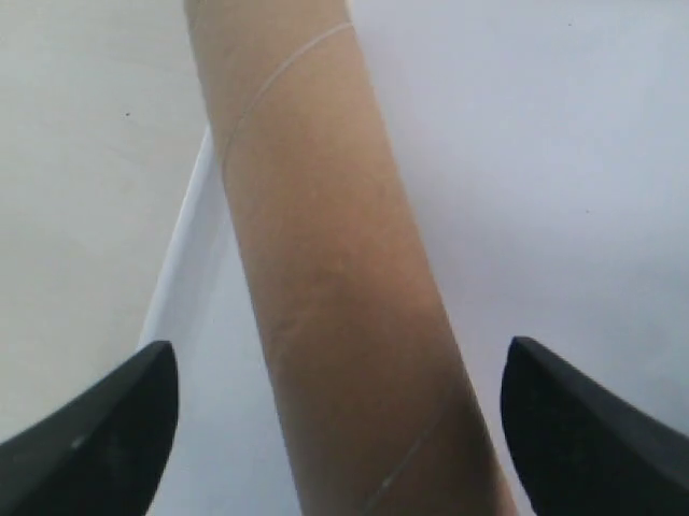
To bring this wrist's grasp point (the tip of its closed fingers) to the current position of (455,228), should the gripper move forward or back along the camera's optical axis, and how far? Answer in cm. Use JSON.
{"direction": "forward", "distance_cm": 4.8}

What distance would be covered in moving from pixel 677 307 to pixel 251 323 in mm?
133

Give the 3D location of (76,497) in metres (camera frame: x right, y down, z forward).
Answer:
(-0.038, 0.038, 0.077)

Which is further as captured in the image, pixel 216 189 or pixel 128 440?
pixel 216 189

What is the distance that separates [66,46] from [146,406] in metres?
0.242

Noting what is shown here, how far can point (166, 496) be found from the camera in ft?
0.647

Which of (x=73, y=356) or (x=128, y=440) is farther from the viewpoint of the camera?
(x=73, y=356)

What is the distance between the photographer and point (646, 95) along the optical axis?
0.150 meters

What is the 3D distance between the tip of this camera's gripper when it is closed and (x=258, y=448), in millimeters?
81

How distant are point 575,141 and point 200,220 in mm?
134

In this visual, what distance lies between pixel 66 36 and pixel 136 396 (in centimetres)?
24.8

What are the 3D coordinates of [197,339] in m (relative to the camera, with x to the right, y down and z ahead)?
(-0.055, 0.039, 0.202)

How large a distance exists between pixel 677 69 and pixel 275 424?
164 mm

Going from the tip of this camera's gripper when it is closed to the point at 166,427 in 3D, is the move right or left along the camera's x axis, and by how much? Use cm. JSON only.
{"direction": "left", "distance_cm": 3.6}

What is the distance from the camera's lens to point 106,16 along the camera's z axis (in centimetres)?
26.6

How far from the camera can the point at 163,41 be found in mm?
244

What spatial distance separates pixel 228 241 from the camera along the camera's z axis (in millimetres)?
204

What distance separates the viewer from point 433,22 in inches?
7.24

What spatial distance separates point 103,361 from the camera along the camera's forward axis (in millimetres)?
225

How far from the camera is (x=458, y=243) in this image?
167 millimetres

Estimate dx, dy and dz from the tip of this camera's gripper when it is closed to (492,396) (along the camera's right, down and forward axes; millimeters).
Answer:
(44, 15, 35)

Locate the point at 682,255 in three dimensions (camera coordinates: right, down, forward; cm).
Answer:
(8.8, 0.5, 14.0)

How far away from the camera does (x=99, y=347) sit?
8.96 inches

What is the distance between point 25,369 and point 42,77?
14.8 cm

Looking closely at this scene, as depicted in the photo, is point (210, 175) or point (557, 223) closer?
point (557, 223)

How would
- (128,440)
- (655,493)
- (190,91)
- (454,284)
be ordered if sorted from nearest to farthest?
(655,493) < (128,440) < (454,284) < (190,91)

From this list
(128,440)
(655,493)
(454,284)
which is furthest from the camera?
(454,284)
